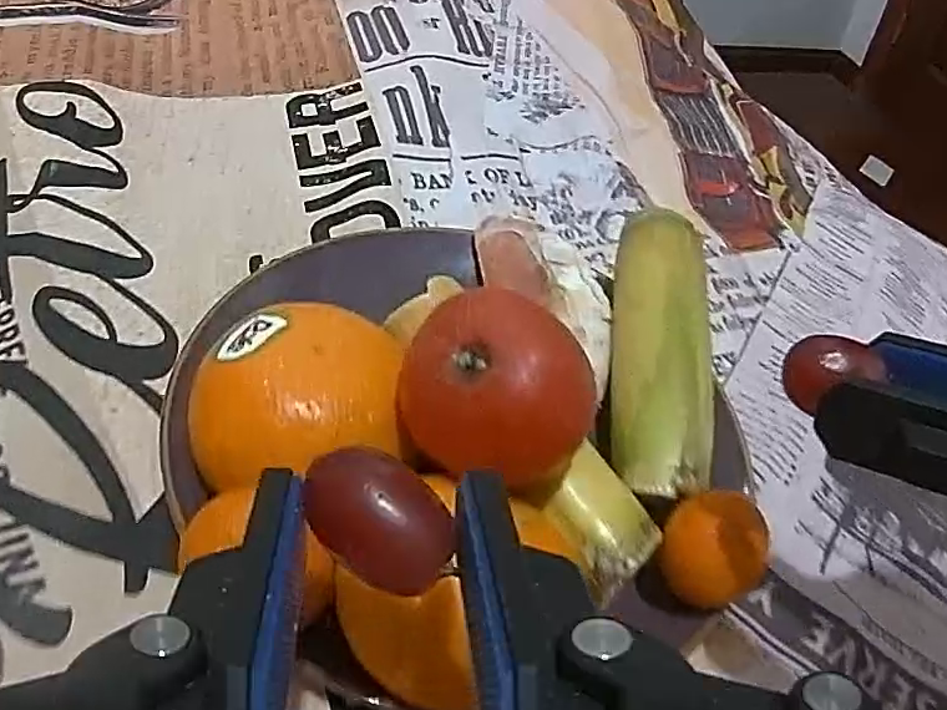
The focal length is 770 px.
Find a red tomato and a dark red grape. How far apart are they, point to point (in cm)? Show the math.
Red tomato: at (495, 379), depth ≈ 17.3 cm
Dark red grape: at (370, 521), depth ≈ 11.5 cm
Gap across the image ≈ 3.2 cm
Depth gap = 17.3 - 11.5 = 5.8 cm
Total distance = √(gap across the image² + depth gap²) = √(3.2² + 5.8²) = 6.6 cm
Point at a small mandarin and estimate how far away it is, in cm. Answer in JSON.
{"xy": [718, 548], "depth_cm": 19.0}
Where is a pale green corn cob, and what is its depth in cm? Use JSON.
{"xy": [657, 353], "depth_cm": 23.8}
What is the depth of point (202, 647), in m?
0.077
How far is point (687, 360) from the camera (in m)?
0.235
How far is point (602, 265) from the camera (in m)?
0.330
